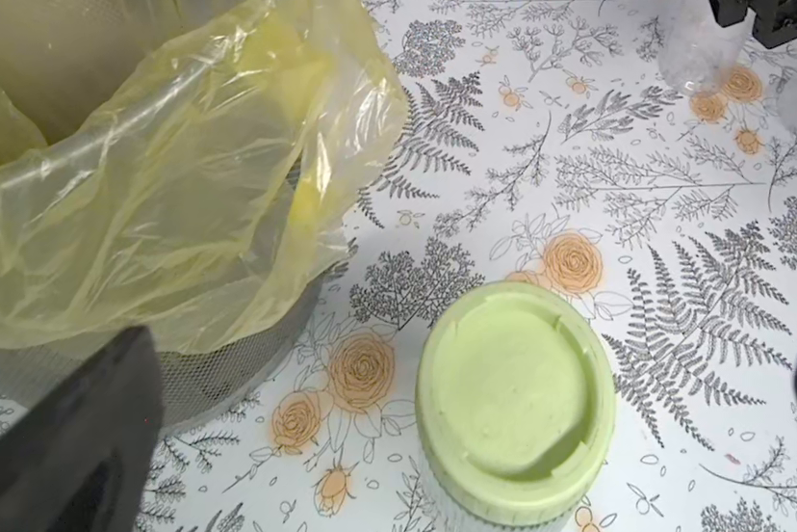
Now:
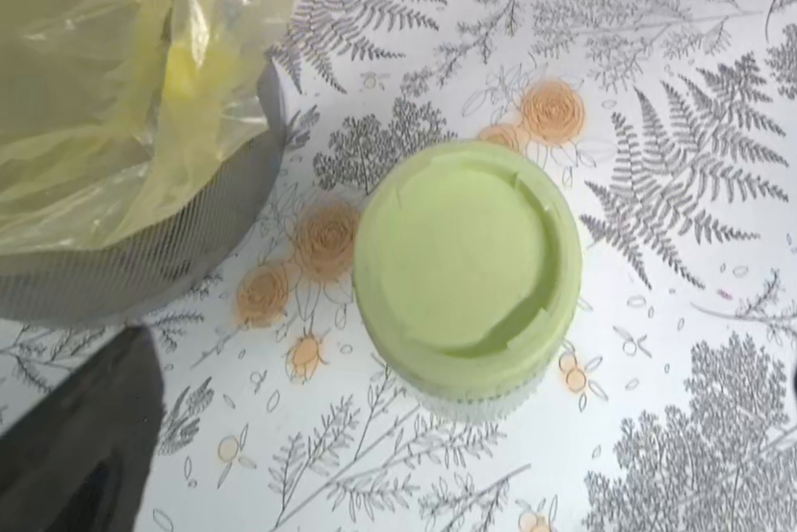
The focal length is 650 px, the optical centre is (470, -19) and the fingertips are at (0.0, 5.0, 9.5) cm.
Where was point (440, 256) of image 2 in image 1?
[492, 384]
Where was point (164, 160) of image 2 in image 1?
[277, 277]
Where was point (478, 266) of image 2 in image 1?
[526, 397]
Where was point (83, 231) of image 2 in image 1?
[190, 337]
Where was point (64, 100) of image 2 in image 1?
[216, 219]
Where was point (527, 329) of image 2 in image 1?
[568, 459]
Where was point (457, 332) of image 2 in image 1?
[509, 455]
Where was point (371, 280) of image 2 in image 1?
[434, 400]
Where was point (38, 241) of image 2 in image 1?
[157, 342]
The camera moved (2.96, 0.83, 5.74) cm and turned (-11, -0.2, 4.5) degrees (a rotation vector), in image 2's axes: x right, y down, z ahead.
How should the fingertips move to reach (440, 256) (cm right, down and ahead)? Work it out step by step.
Same point in image 1: (492, 384)
Lens distortion: small
Corrected for the turn = (492, 384) rotated by (11, 0.2, -4.5) degrees = (516, 225)
Shift in x = 516 - 440 = 76 px
Pixels from centre = 516 - 470 = 46 px
Depth = (focal length · move right - pixels from centre · move ahead) / shift = (650 · 2.96 - 46 · 5.74) / 76 = (1924 - 264.04) / 76 = 1659.96 / 76 = 21.8 cm
Right of the camera ≈ -1.0 cm
Down from the camera ≈ 8.6 cm
From the fingertips = (right, down, depth) - fingertips = (-1.0, 8.6, 21.8) - (0.0, 5.0, 9.5) = (-1.0, 3.6, 12.3) cm
Between the fingers? no
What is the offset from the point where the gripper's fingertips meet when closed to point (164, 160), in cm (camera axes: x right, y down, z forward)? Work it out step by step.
Same point in image 1: (277, 277)
Lens distortion: small
Corrected for the turn = (277, 277) rotated by (11, 0.2, -4.5) degrees = (310, 150)
Shift in x = 310 - 164 = 146 px
Pixels from centre = 310 - 470 = -160 px
Depth = (focal length · move right - pixels from centre · move ahead) / shift = (650 · 2.96 - (-160) · 5.74) / 146 = (1924 - (-918.4)) / 146 = 2842.4 / 146 = 19.5 cm
Right of the camera ≈ -9.2 cm
Down from the camera ≈ 5.0 cm
From the fingertips = (right, down, depth) - fingertips = (-9.2, 5.0, 19.5) - (0.0, 5.0, 9.5) = (-9.2, 0.0, 10.0) cm
Between the fingers? no
